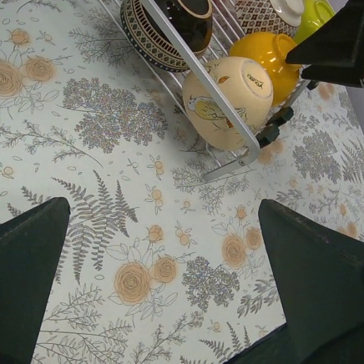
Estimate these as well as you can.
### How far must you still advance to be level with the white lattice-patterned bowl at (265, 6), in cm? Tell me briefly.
Something like 40.1 cm.

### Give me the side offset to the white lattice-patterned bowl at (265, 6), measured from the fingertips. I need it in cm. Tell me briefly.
It's 14.2 cm right.

